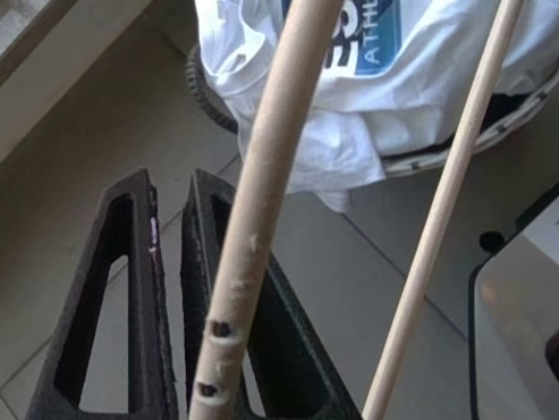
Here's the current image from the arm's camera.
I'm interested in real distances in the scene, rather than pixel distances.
Kindly provide the distance between pixel (422, 179) and pixel (447, 93). It's about 37.2 centimeters.
In this picture, how far from the camera is the tiled floor located at (11, 260)? 120.7 centimeters or so.
Please determine whether pixel (447, 93) is closer to the camera than pixel (381, 285). (Y/N) Y.
Pixel (422, 179) is further than pixel (378, 125) by how much? 33.0 centimeters more distance.
What's the distance from my viewpoint to pixel (332, 190)? Its depth is about 79.9 centimeters.
